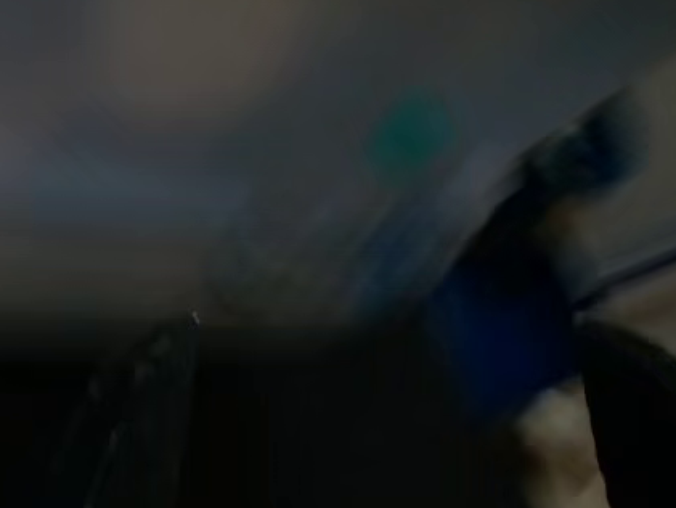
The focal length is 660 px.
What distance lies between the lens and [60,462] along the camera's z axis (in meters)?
0.075

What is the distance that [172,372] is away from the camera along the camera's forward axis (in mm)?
91

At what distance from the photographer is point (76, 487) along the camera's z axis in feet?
0.236

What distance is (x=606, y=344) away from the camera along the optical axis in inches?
3.88

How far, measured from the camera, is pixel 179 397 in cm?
9.3

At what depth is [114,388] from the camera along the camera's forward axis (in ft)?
0.279

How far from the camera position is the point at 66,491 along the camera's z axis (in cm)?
7.2

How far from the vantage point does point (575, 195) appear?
3.299 feet
